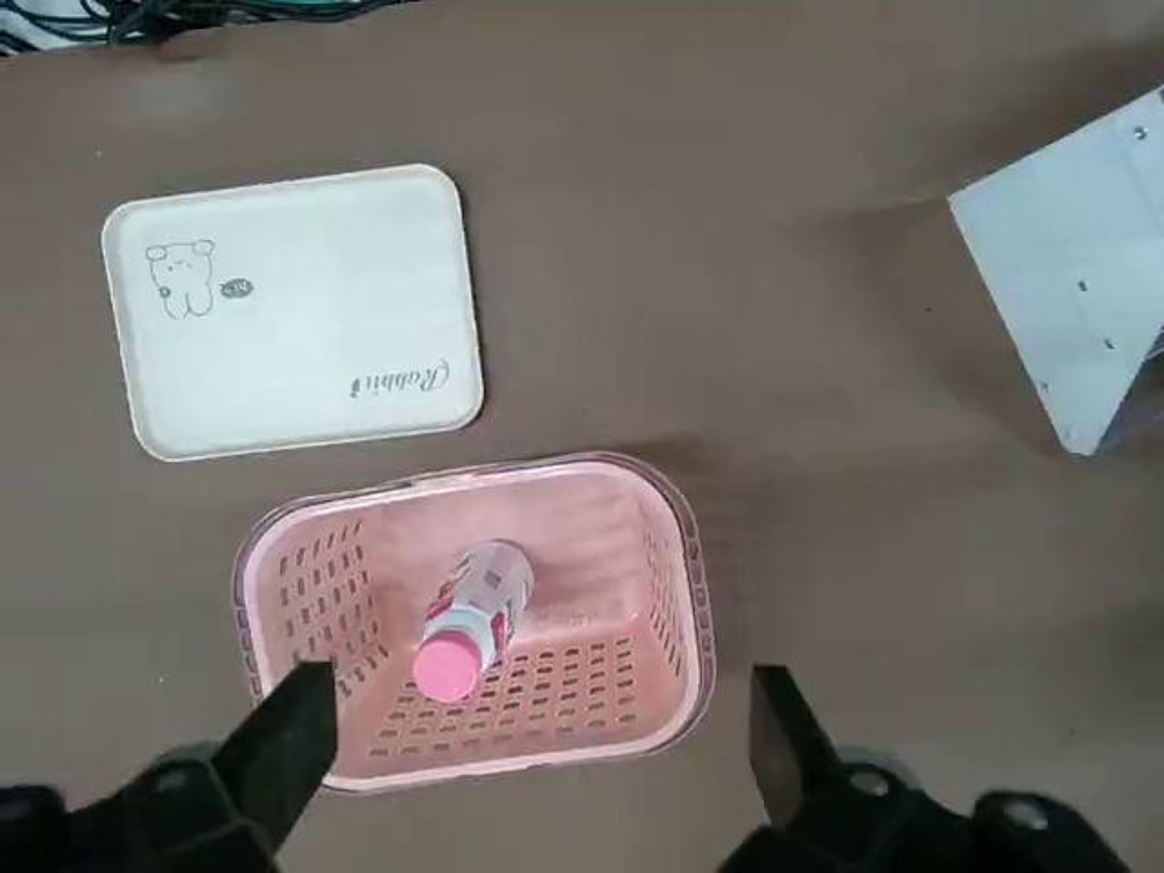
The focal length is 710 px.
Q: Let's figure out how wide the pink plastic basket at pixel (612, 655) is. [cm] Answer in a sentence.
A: The estimated width of the pink plastic basket at pixel (612, 655) is 20.0 cm.
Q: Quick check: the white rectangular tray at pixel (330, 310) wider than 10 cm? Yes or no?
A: Yes.
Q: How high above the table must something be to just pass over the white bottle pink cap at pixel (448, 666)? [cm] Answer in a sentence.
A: Measured up from the table, the highest point of the white bottle pink cap at pixel (448, 666) is at 20.3 cm.
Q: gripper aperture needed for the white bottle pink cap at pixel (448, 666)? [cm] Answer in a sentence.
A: The white bottle pink cap at pixel (448, 666) is roughly 3.9 cm across.
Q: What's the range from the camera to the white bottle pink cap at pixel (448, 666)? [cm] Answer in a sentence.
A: From where the picture was taken, the white bottle pink cap at pixel (448, 666) is about 41.7 cm away.
